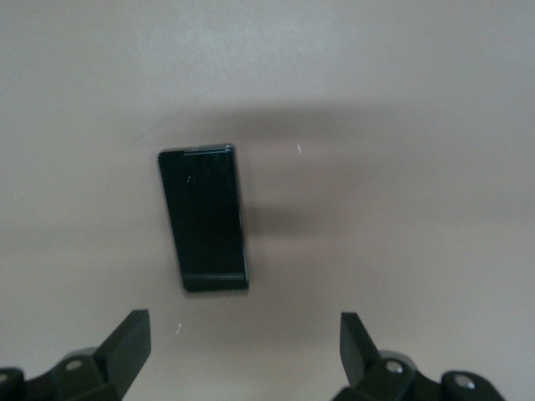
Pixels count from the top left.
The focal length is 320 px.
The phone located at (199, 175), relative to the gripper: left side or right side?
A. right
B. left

B

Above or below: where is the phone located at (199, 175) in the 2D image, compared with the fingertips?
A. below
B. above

B

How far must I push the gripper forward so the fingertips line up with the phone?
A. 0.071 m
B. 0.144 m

B

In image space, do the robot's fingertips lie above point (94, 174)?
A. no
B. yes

A

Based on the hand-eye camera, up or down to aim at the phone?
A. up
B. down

A

